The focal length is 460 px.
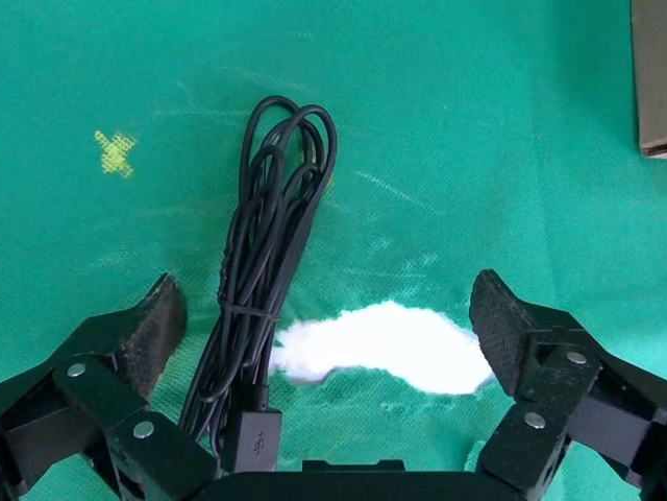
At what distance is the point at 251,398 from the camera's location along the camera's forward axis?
0.471 ft

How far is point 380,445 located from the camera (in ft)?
0.569

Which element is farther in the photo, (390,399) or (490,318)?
(390,399)

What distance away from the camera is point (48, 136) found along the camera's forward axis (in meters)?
0.142

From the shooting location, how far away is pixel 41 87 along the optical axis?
0.142 meters

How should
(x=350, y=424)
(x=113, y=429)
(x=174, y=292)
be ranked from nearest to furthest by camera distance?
(x=113, y=429)
(x=174, y=292)
(x=350, y=424)

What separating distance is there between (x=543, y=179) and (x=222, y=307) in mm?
143

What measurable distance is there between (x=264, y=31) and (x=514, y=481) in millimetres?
157

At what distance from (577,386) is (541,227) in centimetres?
11.7

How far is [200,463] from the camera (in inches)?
2.77

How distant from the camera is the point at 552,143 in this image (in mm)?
200

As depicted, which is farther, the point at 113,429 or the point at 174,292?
the point at 174,292

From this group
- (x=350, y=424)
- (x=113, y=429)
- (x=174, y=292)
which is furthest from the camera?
(x=350, y=424)

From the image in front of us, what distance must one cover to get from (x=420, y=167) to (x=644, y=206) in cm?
11.1

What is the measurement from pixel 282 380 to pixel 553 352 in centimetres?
9.2

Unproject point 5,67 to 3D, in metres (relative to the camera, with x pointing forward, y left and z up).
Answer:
(0.139, 0.107, 0.060)

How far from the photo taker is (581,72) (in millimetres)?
205

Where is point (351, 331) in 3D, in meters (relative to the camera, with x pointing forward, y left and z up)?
(0.171, -0.006, -0.030)

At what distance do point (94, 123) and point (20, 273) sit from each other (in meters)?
0.055

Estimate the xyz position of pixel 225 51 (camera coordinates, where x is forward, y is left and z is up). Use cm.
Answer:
(16.0, 3.9, 7.1)

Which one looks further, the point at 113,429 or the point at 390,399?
the point at 390,399

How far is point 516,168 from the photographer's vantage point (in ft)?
0.637

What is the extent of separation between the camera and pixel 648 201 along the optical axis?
0.215 meters
